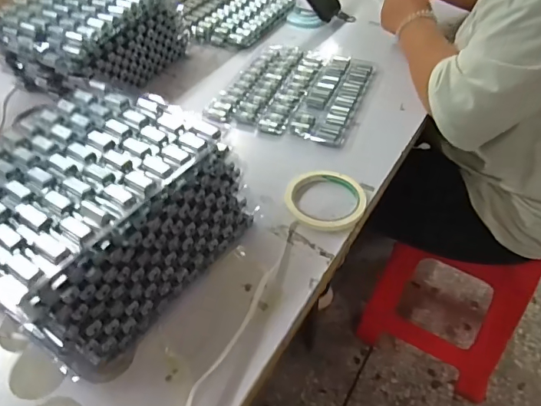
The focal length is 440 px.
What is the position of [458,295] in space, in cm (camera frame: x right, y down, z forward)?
(54.6, 26.8, 126.6)

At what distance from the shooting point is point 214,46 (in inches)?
32.29

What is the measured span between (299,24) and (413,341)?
2.633 ft

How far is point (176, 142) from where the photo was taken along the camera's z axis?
441mm

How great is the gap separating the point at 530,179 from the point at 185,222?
1.788ft

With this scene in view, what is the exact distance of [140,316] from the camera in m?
0.413

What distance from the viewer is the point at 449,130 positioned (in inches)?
24.36

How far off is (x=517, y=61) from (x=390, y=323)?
77.5cm

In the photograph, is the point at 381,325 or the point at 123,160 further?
the point at 381,325

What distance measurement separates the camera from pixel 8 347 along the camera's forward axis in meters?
0.412

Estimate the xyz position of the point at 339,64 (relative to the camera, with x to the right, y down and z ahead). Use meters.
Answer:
(0.118, -0.238, 0.756)

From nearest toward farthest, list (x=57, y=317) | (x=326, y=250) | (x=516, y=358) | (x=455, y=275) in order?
(x=57, y=317), (x=326, y=250), (x=516, y=358), (x=455, y=275)

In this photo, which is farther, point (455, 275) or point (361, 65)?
point (455, 275)

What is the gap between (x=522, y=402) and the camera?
41.58 inches

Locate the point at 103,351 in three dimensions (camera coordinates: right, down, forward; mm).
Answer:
(-150, 133, 387)

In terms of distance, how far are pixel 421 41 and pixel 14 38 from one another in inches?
24.68

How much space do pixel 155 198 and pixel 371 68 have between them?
1.608 ft

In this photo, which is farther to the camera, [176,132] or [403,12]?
[403,12]

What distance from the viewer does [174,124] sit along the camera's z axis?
46.3cm

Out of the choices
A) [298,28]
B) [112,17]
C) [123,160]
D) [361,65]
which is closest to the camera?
[123,160]

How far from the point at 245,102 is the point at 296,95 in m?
0.081

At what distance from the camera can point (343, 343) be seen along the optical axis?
3.875ft

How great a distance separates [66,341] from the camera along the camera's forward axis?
1.182ft
